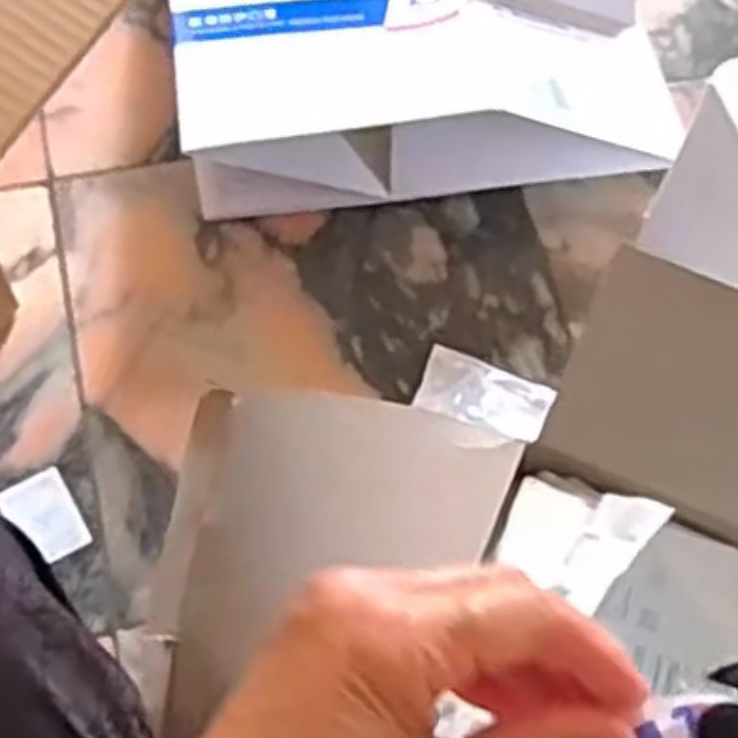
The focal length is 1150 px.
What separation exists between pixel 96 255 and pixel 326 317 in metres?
0.203

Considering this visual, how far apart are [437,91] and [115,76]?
0.992 feet

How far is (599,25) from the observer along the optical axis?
3.419ft

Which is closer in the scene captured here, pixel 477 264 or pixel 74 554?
pixel 74 554

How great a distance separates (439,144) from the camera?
982 millimetres

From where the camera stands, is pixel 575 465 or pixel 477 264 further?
pixel 477 264

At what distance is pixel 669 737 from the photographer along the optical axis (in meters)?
0.318

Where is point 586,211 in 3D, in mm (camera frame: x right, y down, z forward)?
(187, -135, 989)

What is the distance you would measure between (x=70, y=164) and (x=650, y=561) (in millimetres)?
667

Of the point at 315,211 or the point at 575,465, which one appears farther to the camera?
the point at 315,211

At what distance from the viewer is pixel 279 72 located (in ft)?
3.108

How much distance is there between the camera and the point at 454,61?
3.156 feet

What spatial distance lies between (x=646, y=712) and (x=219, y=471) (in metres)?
0.348

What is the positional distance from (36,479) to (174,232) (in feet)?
0.782

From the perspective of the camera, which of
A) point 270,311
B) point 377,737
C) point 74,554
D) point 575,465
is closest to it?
point 377,737

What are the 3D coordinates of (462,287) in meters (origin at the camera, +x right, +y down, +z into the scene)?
(0.078, -0.069, 0.966)

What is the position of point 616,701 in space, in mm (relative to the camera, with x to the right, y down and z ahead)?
(69, 93, 322)

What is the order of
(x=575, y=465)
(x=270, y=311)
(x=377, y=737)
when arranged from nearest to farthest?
(x=377, y=737) < (x=575, y=465) < (x=270, y=311)

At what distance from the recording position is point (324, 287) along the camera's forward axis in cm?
94.7

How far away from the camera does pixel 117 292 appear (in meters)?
0.950

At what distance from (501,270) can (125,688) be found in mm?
614

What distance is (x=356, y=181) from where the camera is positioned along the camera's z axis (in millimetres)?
966

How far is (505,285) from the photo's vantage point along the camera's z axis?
3.198ft
